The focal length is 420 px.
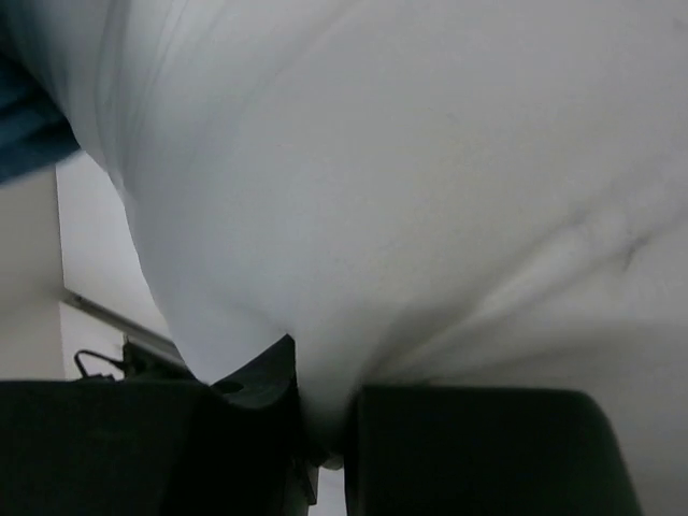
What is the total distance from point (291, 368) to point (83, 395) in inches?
2.17

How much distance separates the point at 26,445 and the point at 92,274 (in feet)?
2.457

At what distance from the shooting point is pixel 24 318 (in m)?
0.687

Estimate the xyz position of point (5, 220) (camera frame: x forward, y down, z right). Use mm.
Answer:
(642, -52, -535)

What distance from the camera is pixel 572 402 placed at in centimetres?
3.3

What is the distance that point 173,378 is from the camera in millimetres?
594

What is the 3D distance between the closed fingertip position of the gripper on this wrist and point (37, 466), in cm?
12.0

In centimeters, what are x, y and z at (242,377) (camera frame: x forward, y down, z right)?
(8.1, 2.4, -2.1)

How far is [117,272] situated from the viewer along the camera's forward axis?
630mm

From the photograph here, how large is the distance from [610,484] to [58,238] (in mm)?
855

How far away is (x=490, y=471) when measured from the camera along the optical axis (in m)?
0.030

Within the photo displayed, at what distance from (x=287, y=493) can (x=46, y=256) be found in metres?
0.806

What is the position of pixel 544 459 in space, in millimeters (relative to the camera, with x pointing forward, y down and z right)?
(30, 15, 14)

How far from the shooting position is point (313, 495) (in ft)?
0.277

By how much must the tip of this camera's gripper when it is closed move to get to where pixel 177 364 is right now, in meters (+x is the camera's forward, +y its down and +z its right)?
(0.438, 0.135, -0.240)

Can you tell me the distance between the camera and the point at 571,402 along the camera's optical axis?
0.107 feet

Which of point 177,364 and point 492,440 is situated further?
point 177,364

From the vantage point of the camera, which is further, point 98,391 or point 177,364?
point 177,364

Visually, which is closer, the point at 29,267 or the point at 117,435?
the point at 117,435

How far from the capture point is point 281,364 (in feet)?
0.287

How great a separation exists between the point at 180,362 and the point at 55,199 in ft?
1.202

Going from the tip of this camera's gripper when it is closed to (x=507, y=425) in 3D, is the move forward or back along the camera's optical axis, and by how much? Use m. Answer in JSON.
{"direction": "back", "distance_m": 0.118}

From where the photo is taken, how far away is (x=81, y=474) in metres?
0.030

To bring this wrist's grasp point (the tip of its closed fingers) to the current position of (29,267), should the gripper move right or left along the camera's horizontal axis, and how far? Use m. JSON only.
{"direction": "left", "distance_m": 0.522}
